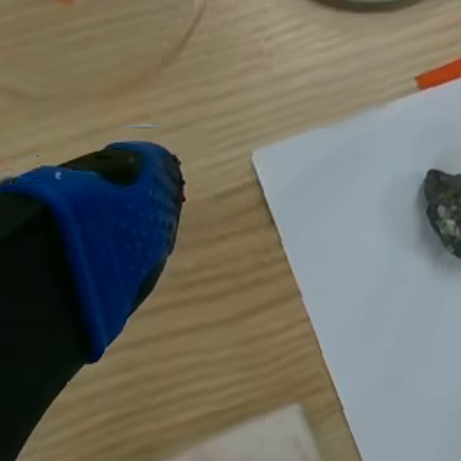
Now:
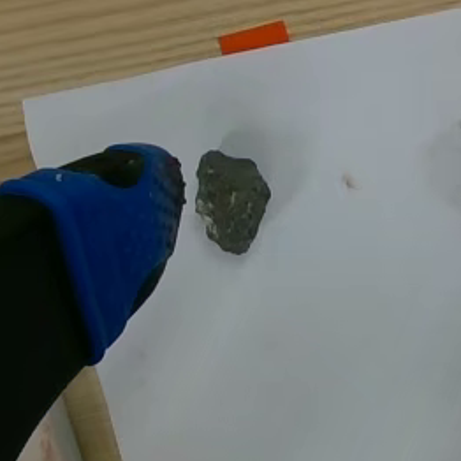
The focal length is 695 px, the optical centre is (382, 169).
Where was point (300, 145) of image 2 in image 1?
out of view
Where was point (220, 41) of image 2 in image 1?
[417, 80]
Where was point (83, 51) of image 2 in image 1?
[301, 102]
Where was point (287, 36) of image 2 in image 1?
out of view
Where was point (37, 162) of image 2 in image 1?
[269, 207]
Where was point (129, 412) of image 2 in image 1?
[376, 450]
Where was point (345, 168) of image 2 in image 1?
out of view
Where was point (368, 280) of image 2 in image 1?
out of view
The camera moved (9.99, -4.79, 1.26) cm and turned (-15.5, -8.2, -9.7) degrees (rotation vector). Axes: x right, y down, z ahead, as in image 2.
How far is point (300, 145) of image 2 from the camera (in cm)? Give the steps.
Match in image 1: out of view, so can't triangulate
Depth by eye: about 20.4 cm
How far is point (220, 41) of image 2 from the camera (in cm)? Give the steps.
Match in image 1: (417, 80)
Lens distortion: small
Without the rotation = (417, 80) rotated by (15.5, 8.2, 9.7) degrees = (558, -109)
Disparity in x = 558 - 220 = 338 px
Pixels from centre = 558 - 382 = 176 px
Depth = (focal length * move right - pixels from centre * move ahead) / disparity = (695 * 9.99 - 176 * 1.26) / 338 = (6943.05 - 221.76) / 338 = 6721.29 / 338 = 19.9 cm
